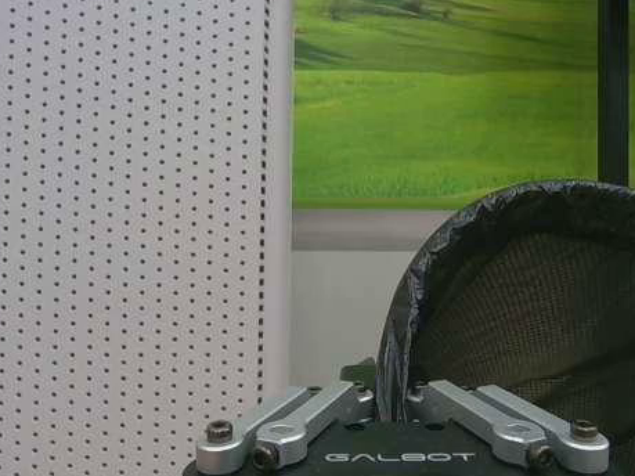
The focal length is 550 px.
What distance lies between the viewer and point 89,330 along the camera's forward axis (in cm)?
57.1

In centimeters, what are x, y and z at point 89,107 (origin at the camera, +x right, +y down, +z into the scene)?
(-23.6, -13.5, 58.2)

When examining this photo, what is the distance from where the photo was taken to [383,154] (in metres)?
1.123

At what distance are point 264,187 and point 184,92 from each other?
0.427ft

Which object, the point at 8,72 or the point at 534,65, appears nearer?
the point at 8,72

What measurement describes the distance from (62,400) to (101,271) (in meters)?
0.136

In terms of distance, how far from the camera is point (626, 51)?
0.996 m

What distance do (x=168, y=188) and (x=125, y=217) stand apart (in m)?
0.053

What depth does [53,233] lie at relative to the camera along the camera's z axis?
0.575 meters

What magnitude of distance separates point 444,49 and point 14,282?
91.9 cm

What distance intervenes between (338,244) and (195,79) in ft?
1.910

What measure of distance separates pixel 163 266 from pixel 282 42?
0.275m

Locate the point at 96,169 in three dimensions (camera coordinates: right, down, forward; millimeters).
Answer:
(-228, -71, 579)

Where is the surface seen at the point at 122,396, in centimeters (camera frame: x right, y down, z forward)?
(-20.0, 16.3, 56.9)

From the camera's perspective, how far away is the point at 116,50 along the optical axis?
1.922ft

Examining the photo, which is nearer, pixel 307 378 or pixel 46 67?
pixel 46 67

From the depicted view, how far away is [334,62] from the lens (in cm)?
112.9

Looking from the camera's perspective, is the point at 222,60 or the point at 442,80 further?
the point at 442,80

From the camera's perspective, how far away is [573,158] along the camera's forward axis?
113.1 centimetres

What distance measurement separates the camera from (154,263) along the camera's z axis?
577 mm

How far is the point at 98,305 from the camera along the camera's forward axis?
0.573m
